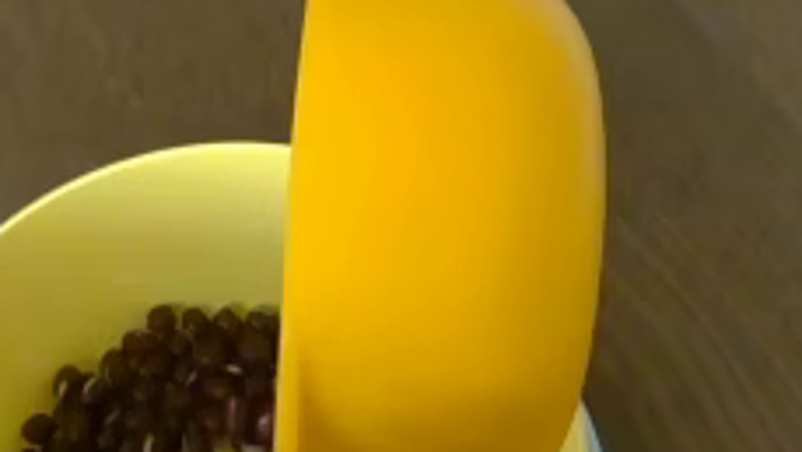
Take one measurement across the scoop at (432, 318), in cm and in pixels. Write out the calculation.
True size ≈ 2.9 cm
Endpoints: (284, 309), (588, 328)
Size in the image = √((588 − 284)² + (328 − 309)²) = 305 px
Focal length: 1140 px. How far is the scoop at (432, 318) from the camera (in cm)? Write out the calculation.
Distance = focal length × true size / size in the image = 1140 × 2.9 / 305 = 10.8 cm
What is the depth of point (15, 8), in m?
0.35
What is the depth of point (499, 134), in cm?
10.4
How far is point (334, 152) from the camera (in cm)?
10.0
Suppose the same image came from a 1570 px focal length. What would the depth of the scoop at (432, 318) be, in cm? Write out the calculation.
Distance = focal length × true size / size in the image = 1570 × 2.9 / 305 = 14.9 cm
